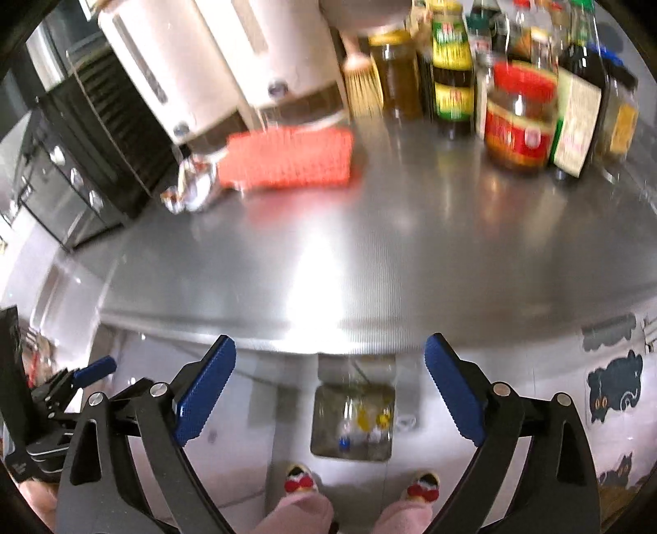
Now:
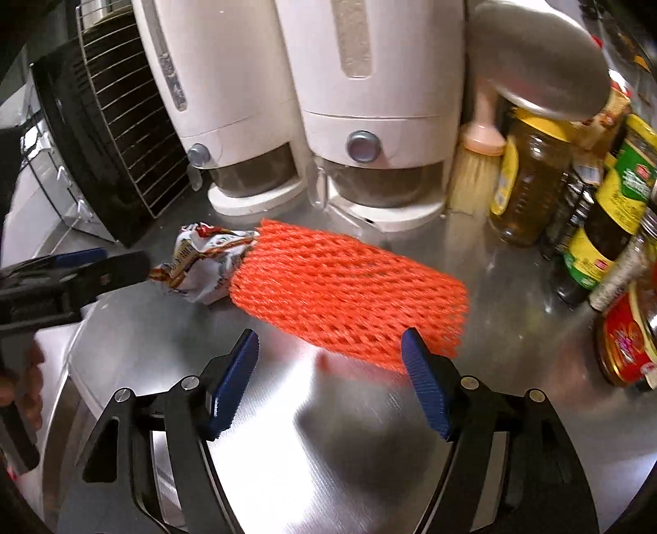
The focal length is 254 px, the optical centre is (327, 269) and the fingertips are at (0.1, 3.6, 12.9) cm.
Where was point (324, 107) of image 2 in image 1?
[249, 76]
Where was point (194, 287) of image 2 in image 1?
[195, 196]
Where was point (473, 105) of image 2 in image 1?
[344, 50]
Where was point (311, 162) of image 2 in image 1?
[254, 116]
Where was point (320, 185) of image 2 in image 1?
[264, 129]
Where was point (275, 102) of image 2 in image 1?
[222, 85]
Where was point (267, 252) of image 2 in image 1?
[234, 151]
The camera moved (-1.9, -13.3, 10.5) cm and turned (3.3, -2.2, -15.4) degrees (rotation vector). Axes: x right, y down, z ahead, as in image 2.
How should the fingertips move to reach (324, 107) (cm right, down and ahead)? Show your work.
Match in image 1: (249, 76)
Lens distortion: too large to triangulate
Depth ~ 16.5 cm
Right of the camera ~ -0.2 cm
Down from the camera ~ -12.4 cm
Offset = (right, down, depth) - fingertips = (-0.2, -12.4, 16.5) - (0.1, 3.6, 12.9) = (-0.3, -16.0, 3.6) cm
If I closed now, would that point be between the fingertips? no
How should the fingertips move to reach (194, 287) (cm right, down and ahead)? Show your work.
Match in image 1: (195, 196)
Lens distortion: too large to triangulate
Depth ~ 19.6 cm
Right of the camera ~ -11.4 cm
Down from the camera ~ 1.5 cm
Offset = (right, down, depth) - fingertips = (-11.4, 1.5, 19.6) - (0.1, 3.6, 12.9) = (-11.5, -2.1, 6.7) cm
If I closed now, would that point be between the fingertips? no
